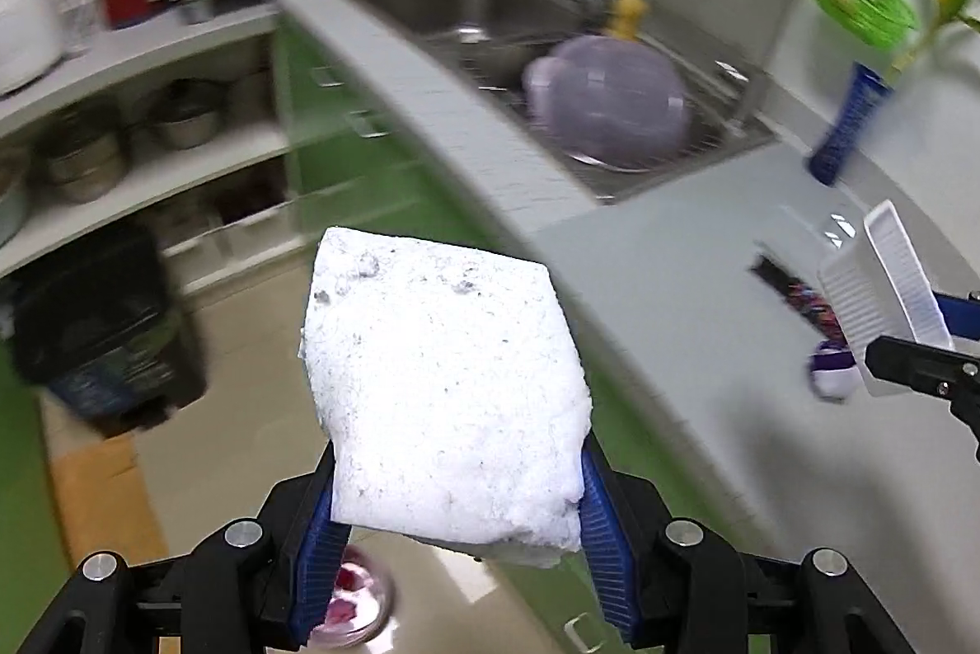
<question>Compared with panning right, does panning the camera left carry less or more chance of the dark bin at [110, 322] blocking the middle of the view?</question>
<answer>more</answer>
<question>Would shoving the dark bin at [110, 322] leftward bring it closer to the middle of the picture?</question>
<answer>no</answer>
